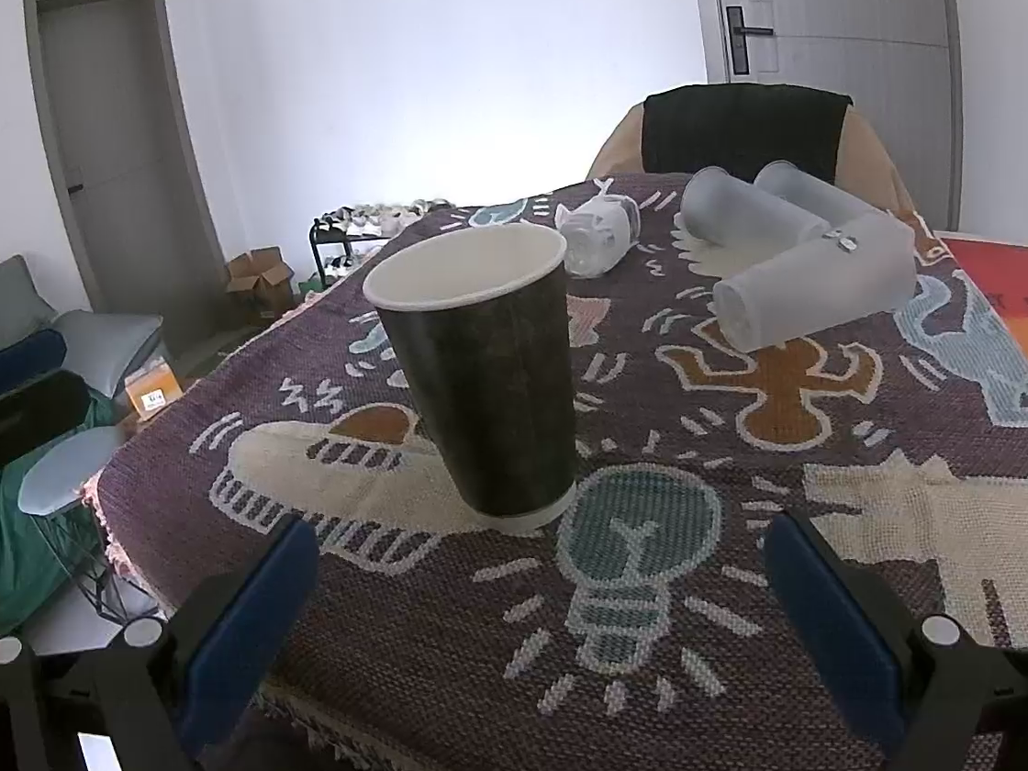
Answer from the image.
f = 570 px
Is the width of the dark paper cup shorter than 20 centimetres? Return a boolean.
True
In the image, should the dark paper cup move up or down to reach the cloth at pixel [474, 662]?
Down
